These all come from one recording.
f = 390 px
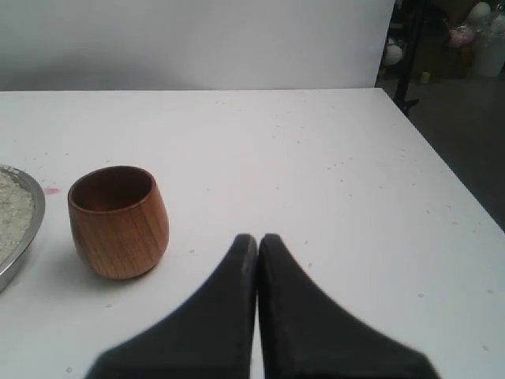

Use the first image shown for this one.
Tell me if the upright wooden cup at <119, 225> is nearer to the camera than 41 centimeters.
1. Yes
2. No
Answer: 1.
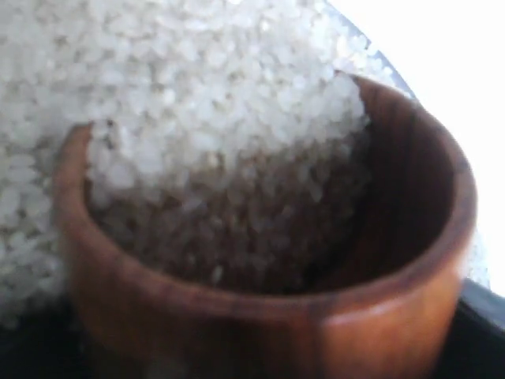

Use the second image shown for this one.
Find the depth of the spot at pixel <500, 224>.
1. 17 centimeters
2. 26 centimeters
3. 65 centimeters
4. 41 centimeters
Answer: 1.
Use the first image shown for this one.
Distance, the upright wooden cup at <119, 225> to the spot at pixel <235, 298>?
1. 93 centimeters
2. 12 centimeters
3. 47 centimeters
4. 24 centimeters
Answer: 4.
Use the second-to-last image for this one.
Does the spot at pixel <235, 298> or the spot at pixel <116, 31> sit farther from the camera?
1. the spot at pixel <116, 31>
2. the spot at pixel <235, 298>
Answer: 1.
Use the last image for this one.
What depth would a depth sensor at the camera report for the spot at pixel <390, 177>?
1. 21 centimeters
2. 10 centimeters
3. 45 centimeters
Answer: 2.
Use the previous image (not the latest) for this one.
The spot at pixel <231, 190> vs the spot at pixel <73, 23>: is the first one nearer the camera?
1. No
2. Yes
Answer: 2.
